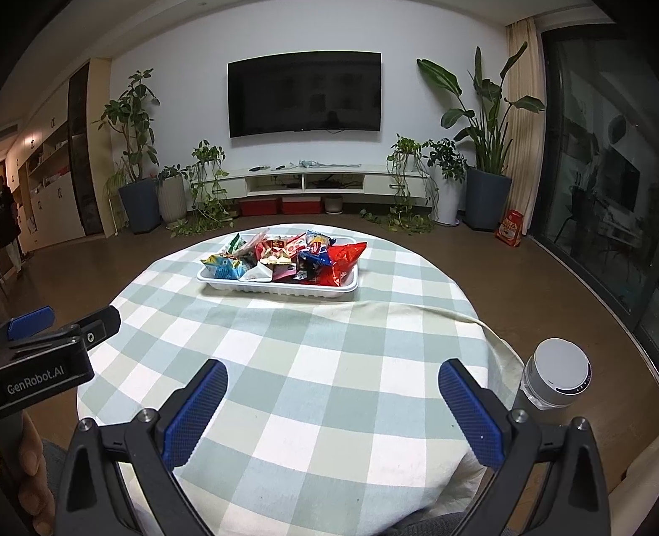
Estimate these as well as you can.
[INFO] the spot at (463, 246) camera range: 1.73 m
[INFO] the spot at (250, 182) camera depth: 2.04 m
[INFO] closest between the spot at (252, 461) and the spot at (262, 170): the spot at (252, 461)
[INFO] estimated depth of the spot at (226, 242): 0.61 m
